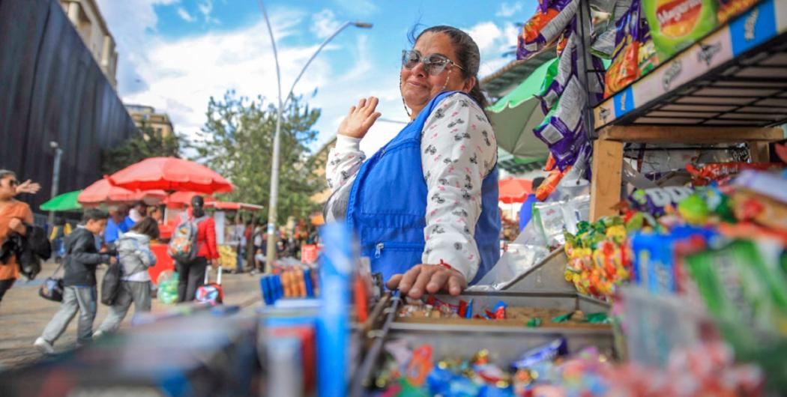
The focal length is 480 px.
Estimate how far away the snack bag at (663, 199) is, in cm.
90.2
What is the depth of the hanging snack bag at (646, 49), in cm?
119.3
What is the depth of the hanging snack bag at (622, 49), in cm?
132.2
